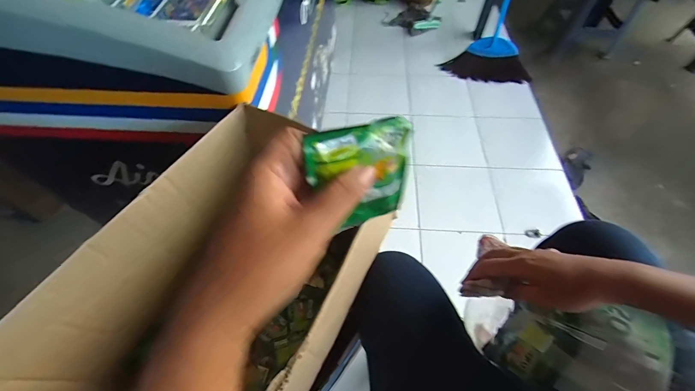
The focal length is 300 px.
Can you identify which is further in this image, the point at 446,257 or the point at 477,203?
the point at 477,203

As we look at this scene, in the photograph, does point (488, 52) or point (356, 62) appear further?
point (356, 62)

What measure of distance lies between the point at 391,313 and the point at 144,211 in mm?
372

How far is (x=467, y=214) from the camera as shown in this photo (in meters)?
1.386

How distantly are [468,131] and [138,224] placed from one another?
1235 millimetres

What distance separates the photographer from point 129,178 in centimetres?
70.2

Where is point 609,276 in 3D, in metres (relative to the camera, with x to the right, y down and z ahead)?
(0.260, 0.081, 0.300)

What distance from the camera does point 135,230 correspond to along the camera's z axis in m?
0.421

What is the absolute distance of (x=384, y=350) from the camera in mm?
412

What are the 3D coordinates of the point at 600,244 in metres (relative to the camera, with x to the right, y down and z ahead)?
(0.408, 0.078, 0.487)

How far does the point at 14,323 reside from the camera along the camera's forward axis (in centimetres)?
33.5

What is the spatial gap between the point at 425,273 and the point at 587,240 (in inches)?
10.72

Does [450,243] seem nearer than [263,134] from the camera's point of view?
No

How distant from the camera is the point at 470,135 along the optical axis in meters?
1.302

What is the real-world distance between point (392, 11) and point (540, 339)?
181.1 centimetres

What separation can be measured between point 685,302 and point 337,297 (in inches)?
13.23

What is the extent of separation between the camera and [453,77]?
1.473 metres

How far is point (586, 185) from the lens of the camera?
1329mm

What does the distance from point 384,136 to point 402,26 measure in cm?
177.8

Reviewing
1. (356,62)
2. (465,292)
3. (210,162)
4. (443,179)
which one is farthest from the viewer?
(356,62)

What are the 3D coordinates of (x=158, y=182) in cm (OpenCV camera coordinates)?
(-26.5, -1.8, 42.5)

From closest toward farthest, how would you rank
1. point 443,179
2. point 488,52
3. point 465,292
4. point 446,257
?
1. point 465,292
2. point 446,257
3. point 443,179
4. point 488,52

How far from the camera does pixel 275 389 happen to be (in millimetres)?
281
